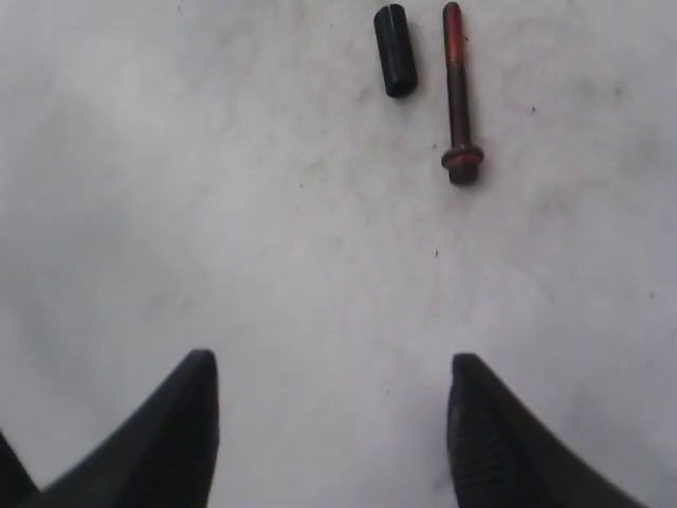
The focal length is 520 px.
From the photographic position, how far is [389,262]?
224 mm

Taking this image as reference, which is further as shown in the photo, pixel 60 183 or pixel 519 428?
pixel 60 183

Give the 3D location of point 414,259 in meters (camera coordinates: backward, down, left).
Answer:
(-0.222, 0.011, -0.031)

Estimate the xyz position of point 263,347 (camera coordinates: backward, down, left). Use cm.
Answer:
(-24.2, 5.2, 3.4)

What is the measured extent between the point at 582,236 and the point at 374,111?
102mm

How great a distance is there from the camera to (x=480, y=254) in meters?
0.215

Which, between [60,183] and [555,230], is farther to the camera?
[60,183]

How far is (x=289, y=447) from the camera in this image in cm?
23.3

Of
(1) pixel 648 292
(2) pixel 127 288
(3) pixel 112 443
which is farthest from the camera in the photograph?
(2) pixel 127 288

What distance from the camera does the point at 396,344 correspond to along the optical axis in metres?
0.221

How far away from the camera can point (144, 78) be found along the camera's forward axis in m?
0.286

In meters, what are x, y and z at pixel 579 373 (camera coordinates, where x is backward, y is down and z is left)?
(-0.200, 0.052, -0.089)

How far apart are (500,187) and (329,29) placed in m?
0.112

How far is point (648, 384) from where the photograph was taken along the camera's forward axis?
0.631 ft

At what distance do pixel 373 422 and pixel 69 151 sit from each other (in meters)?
0.223

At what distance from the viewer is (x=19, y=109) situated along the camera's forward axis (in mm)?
325

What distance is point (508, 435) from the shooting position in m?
0.091

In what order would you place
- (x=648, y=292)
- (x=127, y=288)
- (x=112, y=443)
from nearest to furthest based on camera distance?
(x=112, y=443) < (x=648, y=292) < (x=127, y=288)

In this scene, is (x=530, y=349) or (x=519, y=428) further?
(x=530, y=349)

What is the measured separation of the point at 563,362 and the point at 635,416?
30mm

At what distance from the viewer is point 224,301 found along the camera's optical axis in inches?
9.95

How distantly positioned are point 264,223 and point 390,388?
0.093 m

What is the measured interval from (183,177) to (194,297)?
6.1 cm
